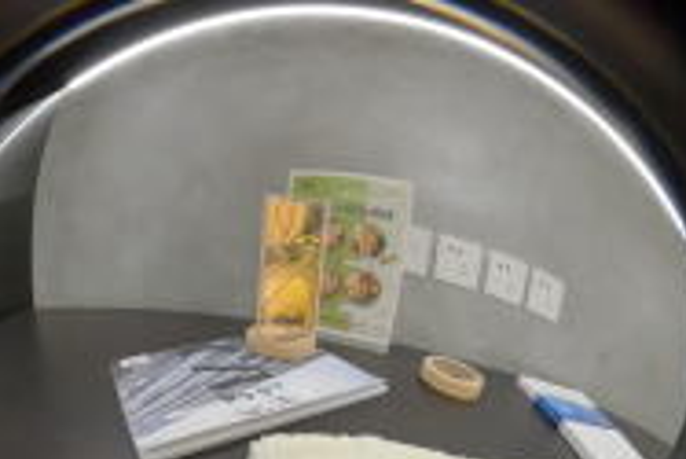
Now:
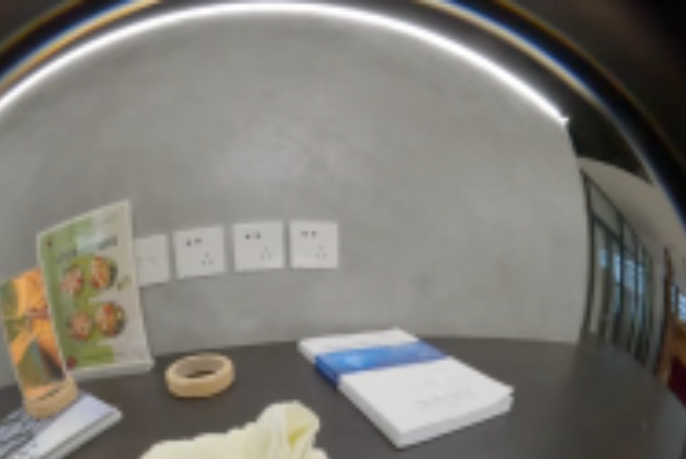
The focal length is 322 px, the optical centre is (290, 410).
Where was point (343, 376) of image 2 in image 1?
[564, 421]
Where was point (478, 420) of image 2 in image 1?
out of view
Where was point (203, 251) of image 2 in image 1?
[461, 262]
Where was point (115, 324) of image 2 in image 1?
[366, 296]
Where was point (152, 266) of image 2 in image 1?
[413, 255]
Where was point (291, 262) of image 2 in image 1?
[526, 303]
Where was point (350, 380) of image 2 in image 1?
[571, 426]
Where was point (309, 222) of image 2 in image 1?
[546, 274]
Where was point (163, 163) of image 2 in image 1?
[437, 163]
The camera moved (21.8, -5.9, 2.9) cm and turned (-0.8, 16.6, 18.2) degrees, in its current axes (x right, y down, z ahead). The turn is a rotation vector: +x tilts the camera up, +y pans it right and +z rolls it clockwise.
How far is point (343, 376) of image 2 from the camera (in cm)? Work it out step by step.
Same point in image 1: (564, 421)
Lens distortion: too large to triangulate
Estimated depth ≈ 43.3 cm
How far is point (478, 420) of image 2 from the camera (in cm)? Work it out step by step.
Same point in image 1: out of view, so can't triangulate
Estimated depth ≈ 35.6 cm
